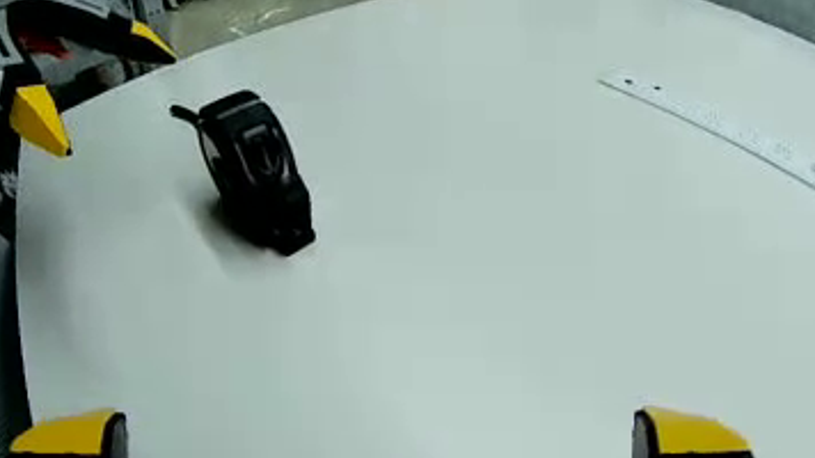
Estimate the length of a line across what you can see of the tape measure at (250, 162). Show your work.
Real span ≈ 10.8 cm
Endpoints: (216, 100), (298, 246)
Span in the image = √((298 − 216)² + (246 − 100)²) = 167 px
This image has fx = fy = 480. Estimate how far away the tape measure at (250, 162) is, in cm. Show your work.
Depth = focal length × real span ÷ span in the image = 480 × 10.8 ÷ 167 = 31.0 cm
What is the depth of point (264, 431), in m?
0.207
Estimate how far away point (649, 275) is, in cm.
26.4
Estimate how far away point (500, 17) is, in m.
0.671
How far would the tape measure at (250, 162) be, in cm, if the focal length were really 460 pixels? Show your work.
Depth = focal length × real span ÷ span in the image = 460 × 10.8 ÷ 167 = 29.7 cm
